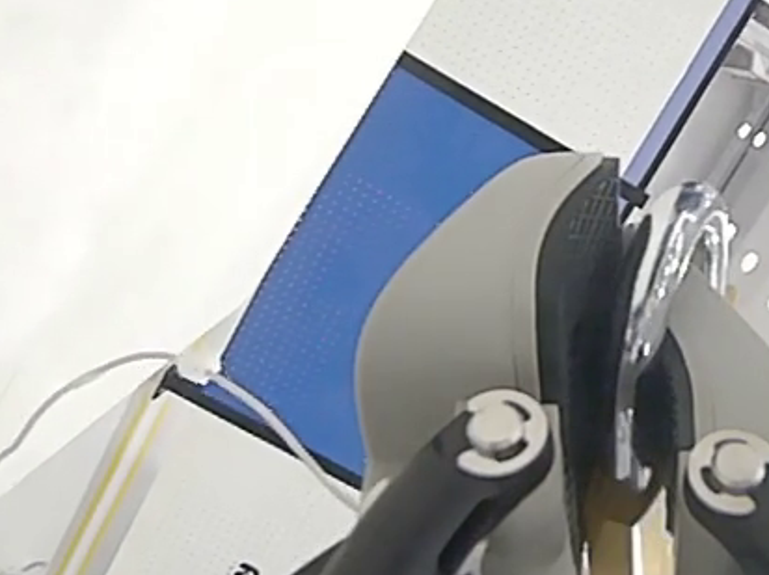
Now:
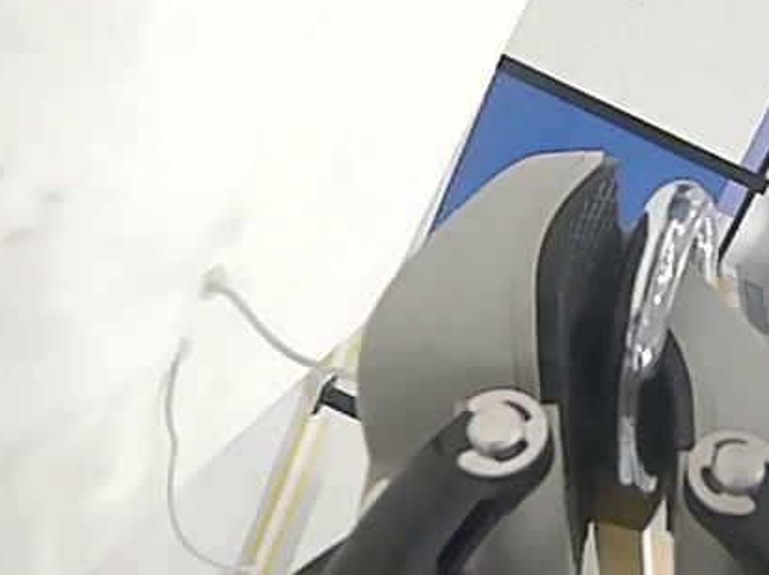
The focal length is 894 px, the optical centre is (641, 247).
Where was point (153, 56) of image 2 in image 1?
[69, 43]
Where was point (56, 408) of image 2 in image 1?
out of view
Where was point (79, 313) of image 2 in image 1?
out of view
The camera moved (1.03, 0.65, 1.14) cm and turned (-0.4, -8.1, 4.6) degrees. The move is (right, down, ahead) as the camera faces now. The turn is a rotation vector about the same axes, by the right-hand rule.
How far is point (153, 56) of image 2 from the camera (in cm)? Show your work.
Same point in image 1: (69, 43)
Lens distortion: too large to triangulate
Depth ≈ 22.4 cm
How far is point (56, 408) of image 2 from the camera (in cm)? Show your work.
Same point in image 1: out of view, so can't triangulate
Depth ≈ 26.9 cm
